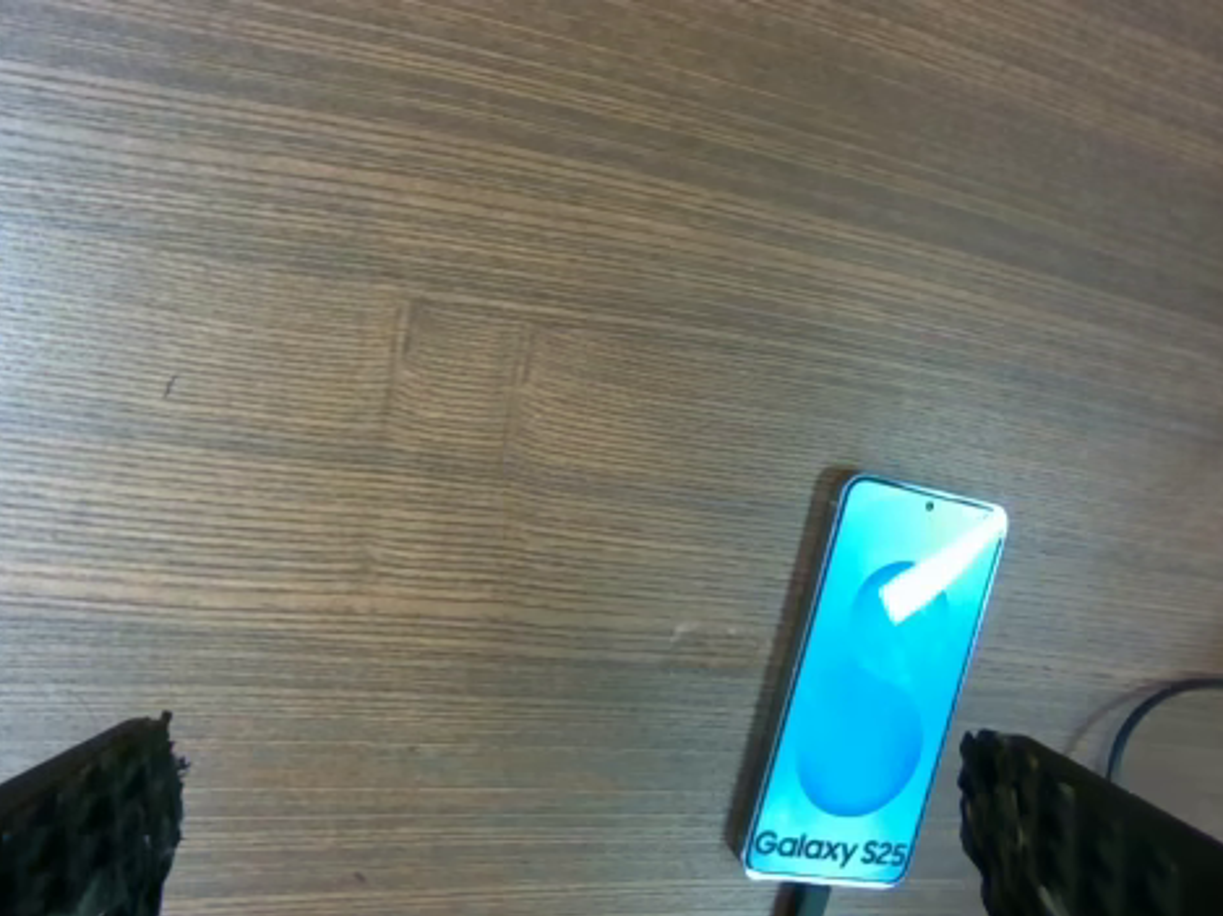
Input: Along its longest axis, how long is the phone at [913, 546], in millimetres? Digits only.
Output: 145
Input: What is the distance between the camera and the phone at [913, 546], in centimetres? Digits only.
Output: 29.5
